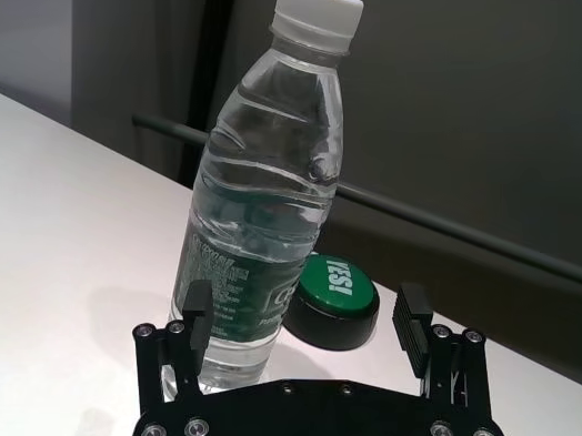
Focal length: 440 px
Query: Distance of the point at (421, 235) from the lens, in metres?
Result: 0.928
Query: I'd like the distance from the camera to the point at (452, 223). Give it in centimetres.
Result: 69.9
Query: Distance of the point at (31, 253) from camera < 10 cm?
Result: nope
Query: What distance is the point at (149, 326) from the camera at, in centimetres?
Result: 14.0
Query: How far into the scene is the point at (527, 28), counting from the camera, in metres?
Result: 0.715
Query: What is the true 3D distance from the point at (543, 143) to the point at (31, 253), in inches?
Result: 31.5
